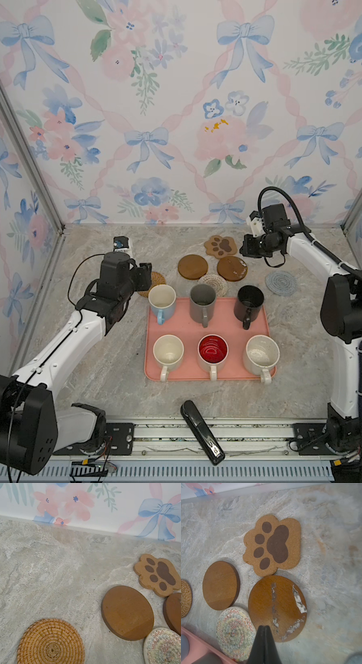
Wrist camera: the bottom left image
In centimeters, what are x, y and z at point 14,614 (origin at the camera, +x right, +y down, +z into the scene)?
(-13.2, 6.7, 29.6)

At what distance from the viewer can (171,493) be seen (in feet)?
1.543

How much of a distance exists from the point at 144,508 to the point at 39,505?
10.65 inches

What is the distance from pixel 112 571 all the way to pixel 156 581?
0.355 ft

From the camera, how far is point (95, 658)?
0.963 feet

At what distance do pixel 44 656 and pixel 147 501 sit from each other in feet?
1.374

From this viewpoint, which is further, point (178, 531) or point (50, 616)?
point (178, 531)

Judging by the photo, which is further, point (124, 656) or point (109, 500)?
point (109, 500)

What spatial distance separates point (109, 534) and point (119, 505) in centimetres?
7.3

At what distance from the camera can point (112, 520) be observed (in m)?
0.504

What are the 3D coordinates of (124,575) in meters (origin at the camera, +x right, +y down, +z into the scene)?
(0.078, 0.007, 0.426)

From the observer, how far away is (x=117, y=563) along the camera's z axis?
0.441m

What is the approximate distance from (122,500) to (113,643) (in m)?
0.325

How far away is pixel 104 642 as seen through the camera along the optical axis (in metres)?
0.315

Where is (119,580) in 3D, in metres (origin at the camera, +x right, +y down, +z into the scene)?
(0.065, 0.017, 0.412)

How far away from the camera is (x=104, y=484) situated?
0.428 m

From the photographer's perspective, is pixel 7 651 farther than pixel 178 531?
No

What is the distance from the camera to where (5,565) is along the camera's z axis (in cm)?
34.6

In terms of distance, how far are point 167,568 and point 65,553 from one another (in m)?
0.262

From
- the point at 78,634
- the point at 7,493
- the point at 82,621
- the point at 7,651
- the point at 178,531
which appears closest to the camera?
the point at 7,651

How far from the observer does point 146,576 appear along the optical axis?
1.424 feet

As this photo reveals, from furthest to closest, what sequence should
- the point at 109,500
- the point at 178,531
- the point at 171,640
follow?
1. the point at 178,531
2. the point at 109,500
3. the point at 171,640

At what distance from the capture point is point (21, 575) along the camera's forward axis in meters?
0.344
